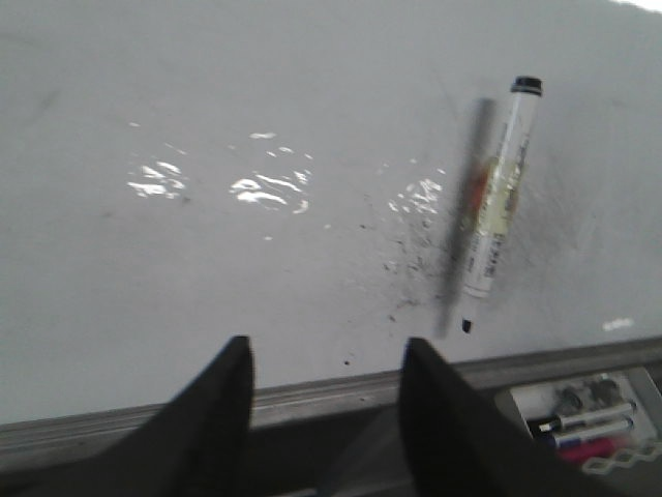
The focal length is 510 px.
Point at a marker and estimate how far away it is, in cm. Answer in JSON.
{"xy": [507, 166], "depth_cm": 26.5}
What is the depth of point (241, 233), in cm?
23.3
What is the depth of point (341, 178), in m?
0.25
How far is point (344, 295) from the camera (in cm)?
26.2
